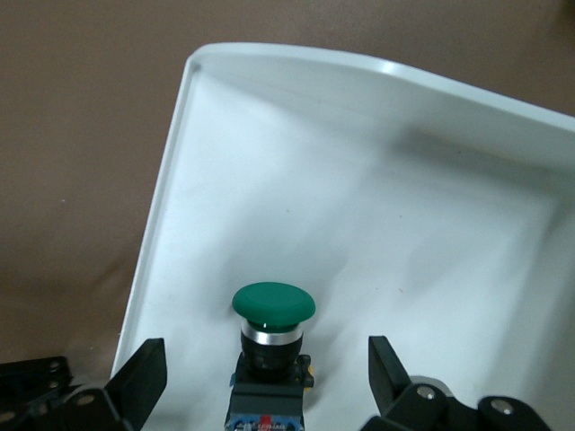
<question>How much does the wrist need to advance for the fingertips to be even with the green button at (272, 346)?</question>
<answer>0.030 metres</answer>
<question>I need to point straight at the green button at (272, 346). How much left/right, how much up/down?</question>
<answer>right: 0.002 metres and down: 0.016 metres</answer>
